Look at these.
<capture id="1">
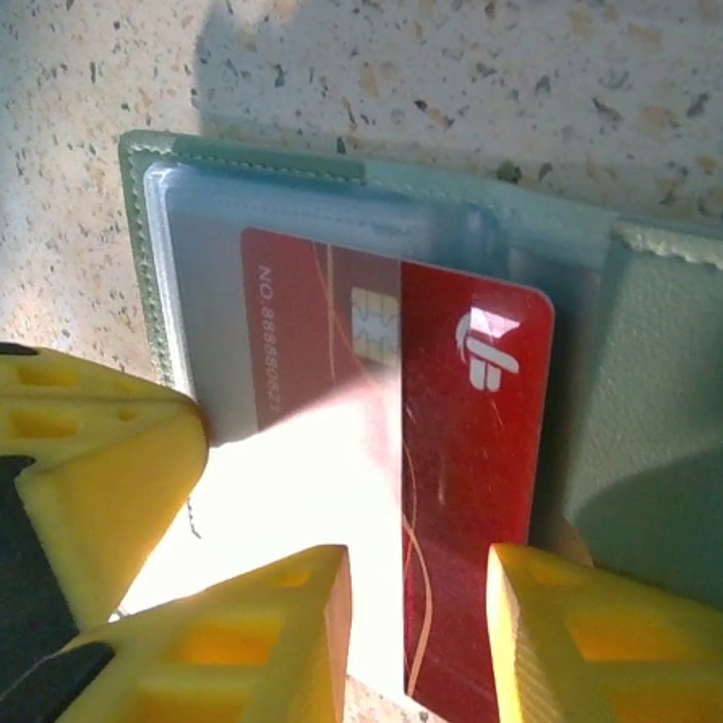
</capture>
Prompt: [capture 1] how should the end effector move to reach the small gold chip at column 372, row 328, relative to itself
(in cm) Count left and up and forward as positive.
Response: 0.7, 3.3, 1.6

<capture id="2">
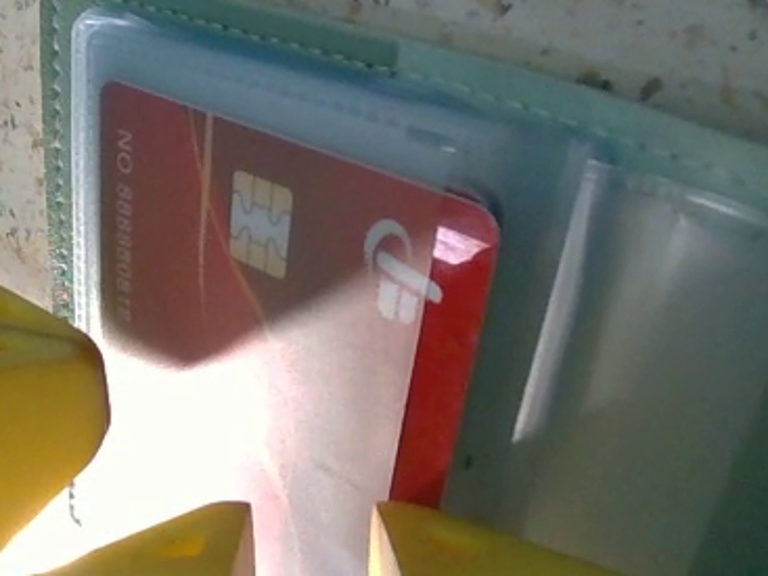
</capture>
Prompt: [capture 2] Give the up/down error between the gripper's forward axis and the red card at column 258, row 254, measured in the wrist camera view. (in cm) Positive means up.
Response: 3.0

